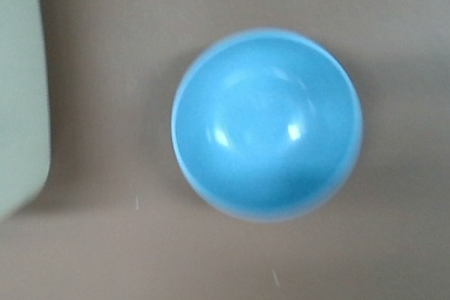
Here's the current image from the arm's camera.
Input: Find the depth of the blue bowl at (x=267, y=116).
Output: 36 cm
Input: width of the blue bowl at (x=267, y=116)?
Output: 14 cm
